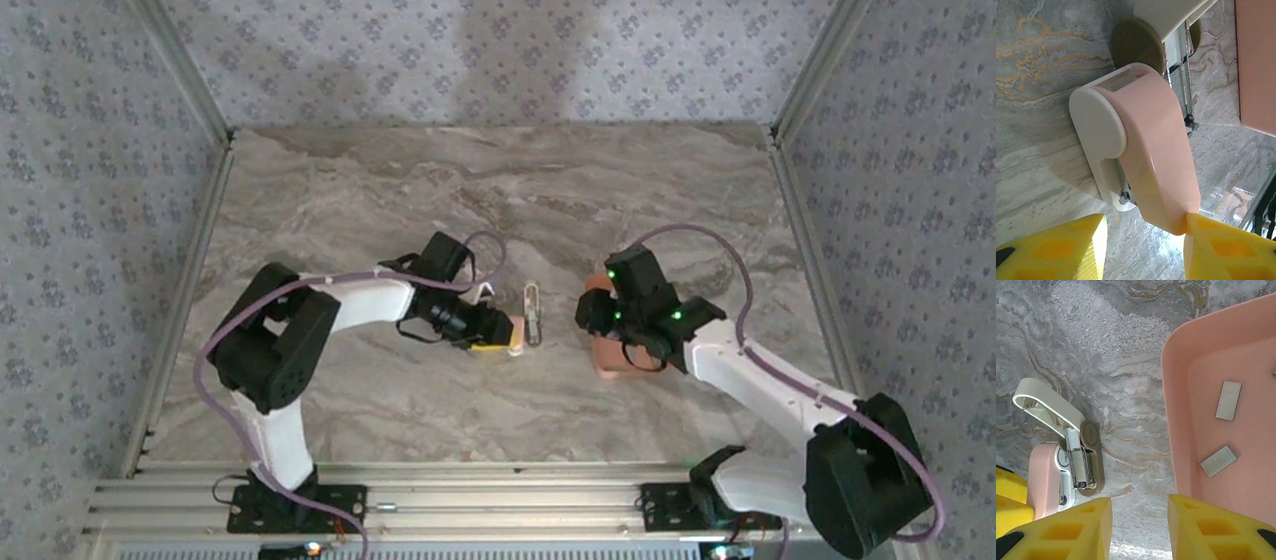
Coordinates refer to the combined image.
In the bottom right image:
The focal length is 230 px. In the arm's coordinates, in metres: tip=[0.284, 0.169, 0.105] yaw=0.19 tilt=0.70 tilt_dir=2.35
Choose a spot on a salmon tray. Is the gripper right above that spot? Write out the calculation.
Salmon tray: at (1177, 396)
Going straight down, the gripper lands at: (1172, 487)
Error right in the image ≈ 0.002 m
Error up in the image ≈ 0.057 m
Image right, in the arm's axes = (cos(yaw), sin(yaw)) = (cos(0.19), sin(0.19)) = (0.982, 0.189)
Image up, in the arm's axes = (-sin(yaw), cos(yaw)) = (-0.189, 0.982)
Move = error right × image right + error up × image up = 0.002 × (0.982, 0.189) + 0.057 × (-0.189, 0.982) = (-0.009, 0.056) m
Goal = tip + move = (0.284, 0.169) + (-0.009, 0.056) = (0.275, 0.225) m
Distance to move = √((-0.009)² + 0.056²) = 0.057 m
Lined up (within 0.02 m)? 0.057 ≥ 0.02, so no
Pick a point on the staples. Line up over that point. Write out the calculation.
Staples: at (1228, 400)
Going straight down, the gripper lands at: (1172, 487)
Error right in the image ≈ 0.032 m
Error up in the image ≈ 0.055 m
Image right, in the arm's axes = (cos(yaw), sin(yaw)) = (cos(0.19), sin(0.19)) = (0.982, 0.189)
Image up, in the arm's axes = (-sin(yaw), cos(yaw)) = (-0.189, 0.982)
Move = error right × image right + error up × image up = 0.032 × (0.982, 0.189) + 0.055 × (-0.189, 0.982) = (0.021, 0.060) m
Goal = tip + move = (0.284, 0.169) + (0.021, 0.060) = (0.305, 0.229) m
Distance to move = √(0.021² + 0.060²) = 0.064 m
Lined up to begin with (within 0.02 m)? 0.064 ≥ 0.02, so no
